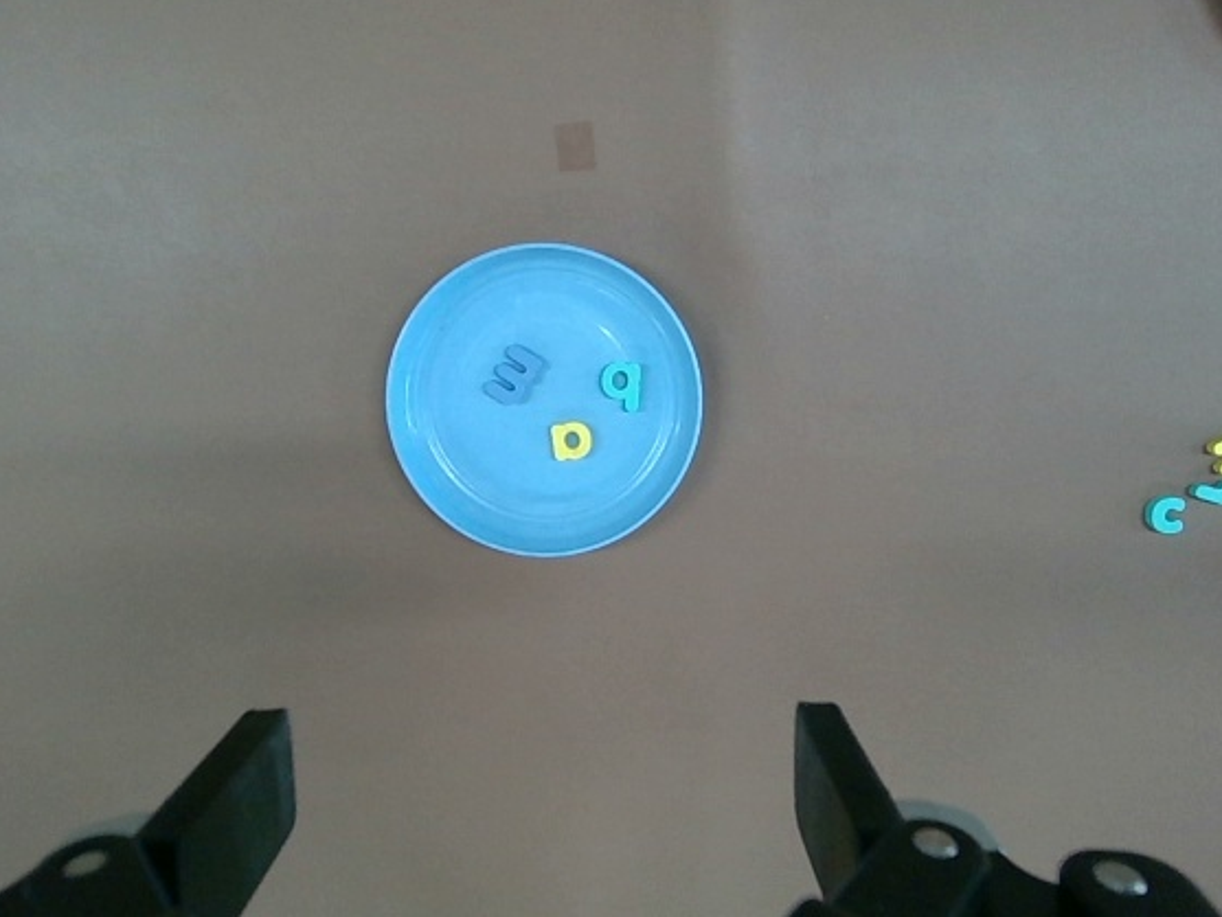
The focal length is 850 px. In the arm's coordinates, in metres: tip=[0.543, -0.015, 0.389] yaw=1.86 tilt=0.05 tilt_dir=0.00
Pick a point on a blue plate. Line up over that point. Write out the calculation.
Blue plate: at (485, 488)
Where the gripper would land: (594, 416)
Error right in the picture ≈ -0.072 m
Error up in the picture ≈ -0.044 m
Picture right, in the arm's axes = (cos(yaw), sin(yaw)) = (cos(1.86), sin(1.86)) = (-0.285, 0.958)
Picture up, in the arm's axes = (-sin(yaw), cos(yaw)) = (-0.958, -0.285)
Move = error right * picture right + error up * picture up = -0.072 * (-0.285, 0.958) + (-0.044) * (-0.958, -0.285) = (0.063, -0.056) m
New position = tip + move = (0.543, -0.015) + (0.063, -0.056) = (0.606, -0.071) m
Distance to move = sqrt(0.063^2 + (-0.056)^2) = 0.084 m
Lined up before the move (within 0.02 m)? 0.084 >= 0.02, so no
